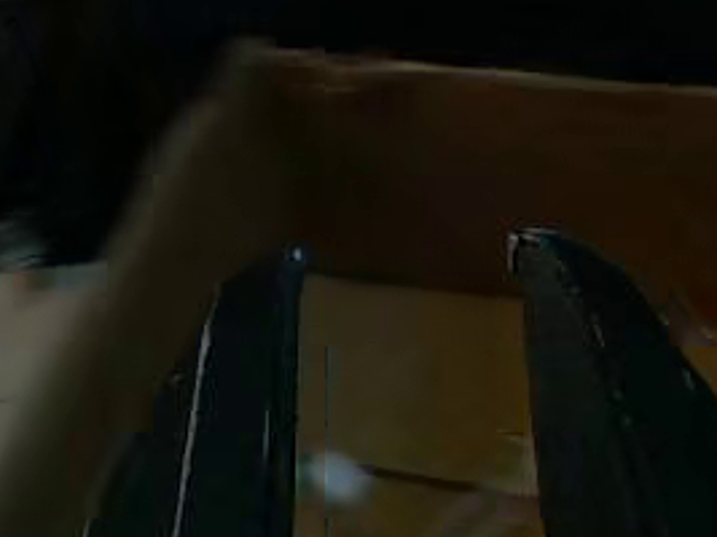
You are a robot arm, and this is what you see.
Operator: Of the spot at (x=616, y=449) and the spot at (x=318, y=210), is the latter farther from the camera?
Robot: Yep
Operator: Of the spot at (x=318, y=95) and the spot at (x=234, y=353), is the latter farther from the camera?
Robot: Nope
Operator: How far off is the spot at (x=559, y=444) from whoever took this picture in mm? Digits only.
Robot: 91
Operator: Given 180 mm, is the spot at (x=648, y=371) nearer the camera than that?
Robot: Yep
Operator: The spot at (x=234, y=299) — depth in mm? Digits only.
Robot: 95
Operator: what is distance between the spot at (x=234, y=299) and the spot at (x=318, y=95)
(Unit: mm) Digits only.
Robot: 483
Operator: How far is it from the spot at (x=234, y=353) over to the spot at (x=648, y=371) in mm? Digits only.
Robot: 32
